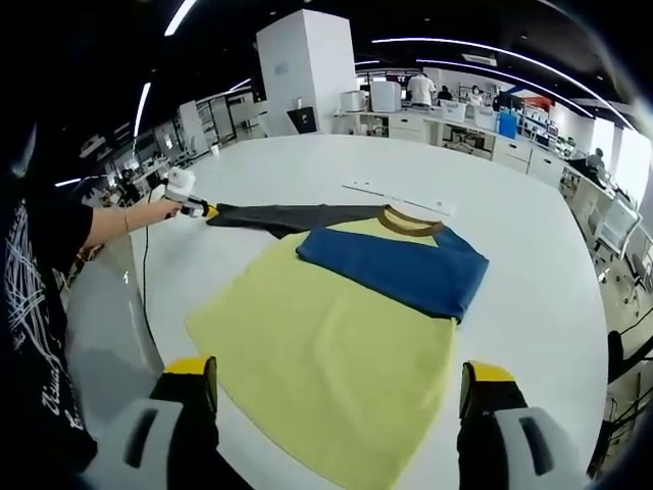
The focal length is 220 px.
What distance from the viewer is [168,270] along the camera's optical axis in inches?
15.46

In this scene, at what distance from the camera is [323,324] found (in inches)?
10.58

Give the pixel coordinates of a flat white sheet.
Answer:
(398,197)

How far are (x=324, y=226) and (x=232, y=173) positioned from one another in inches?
27.72

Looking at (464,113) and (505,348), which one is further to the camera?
(464,113)

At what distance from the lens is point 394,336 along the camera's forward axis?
244 millimetres

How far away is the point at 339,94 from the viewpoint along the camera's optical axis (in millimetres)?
2295

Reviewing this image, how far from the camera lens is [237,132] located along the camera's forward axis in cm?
511.4

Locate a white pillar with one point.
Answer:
(306, 71)

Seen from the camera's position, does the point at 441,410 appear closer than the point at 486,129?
Yes

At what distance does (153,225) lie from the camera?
0.613 m

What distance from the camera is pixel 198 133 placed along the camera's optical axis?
4098mm

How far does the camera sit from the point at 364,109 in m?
2.089

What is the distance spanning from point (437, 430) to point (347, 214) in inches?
15.98

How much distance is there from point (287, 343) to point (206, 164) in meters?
1.453

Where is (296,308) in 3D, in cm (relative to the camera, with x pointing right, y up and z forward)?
(-5.6, -6.5, 29.1)

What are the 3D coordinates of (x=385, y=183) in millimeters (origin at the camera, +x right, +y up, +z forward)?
(132, 213, 544)

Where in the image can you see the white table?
(530, 245)

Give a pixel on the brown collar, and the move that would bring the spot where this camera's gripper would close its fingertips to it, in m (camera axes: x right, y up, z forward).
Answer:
(408, 222), offset (0.131, 0.134, 0.273)

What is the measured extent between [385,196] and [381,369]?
0.397 metres

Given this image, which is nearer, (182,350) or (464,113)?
(182,350)
